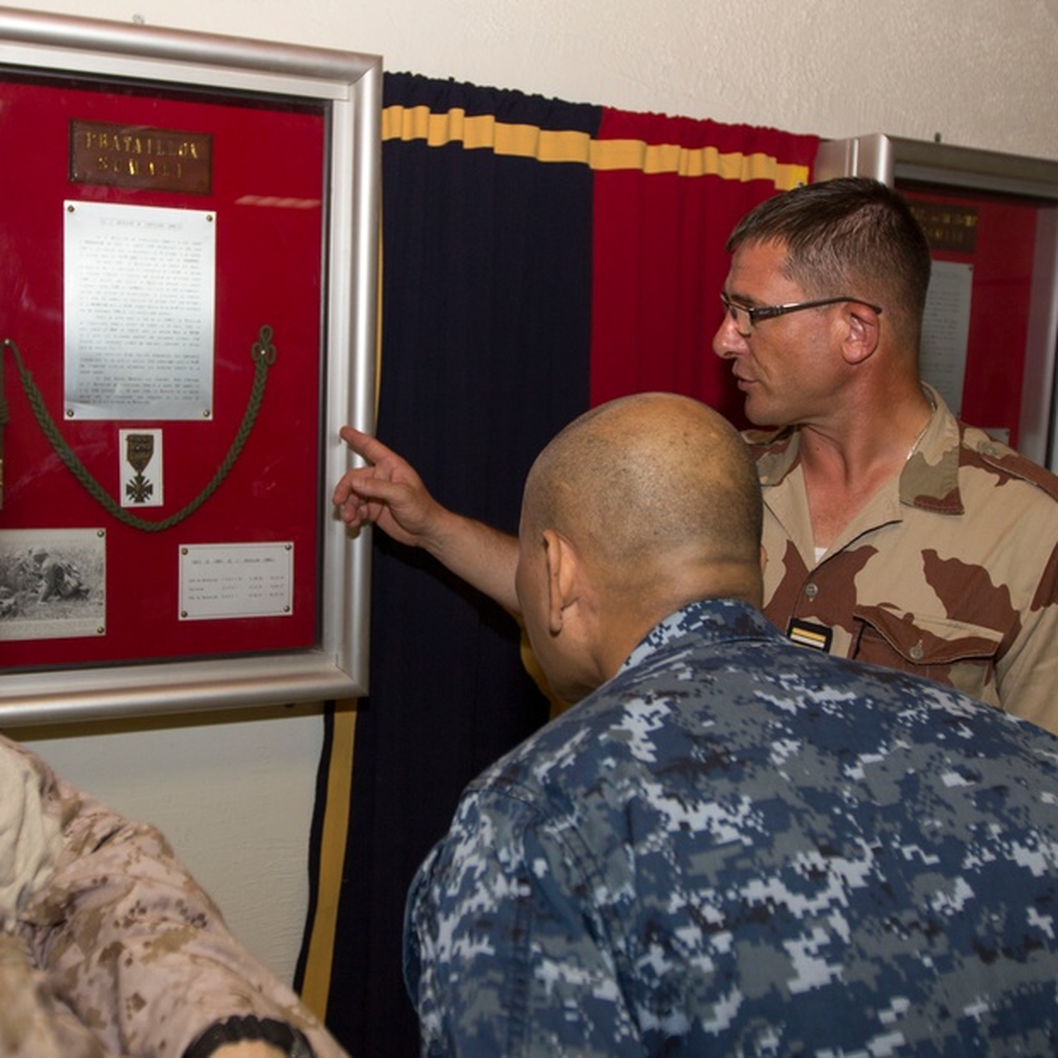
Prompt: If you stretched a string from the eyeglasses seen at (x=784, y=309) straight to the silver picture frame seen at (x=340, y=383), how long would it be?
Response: Around 50 cm.

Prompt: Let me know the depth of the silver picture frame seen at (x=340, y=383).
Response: Around 156 cm.

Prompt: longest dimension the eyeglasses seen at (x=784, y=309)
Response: Around 18 cm.

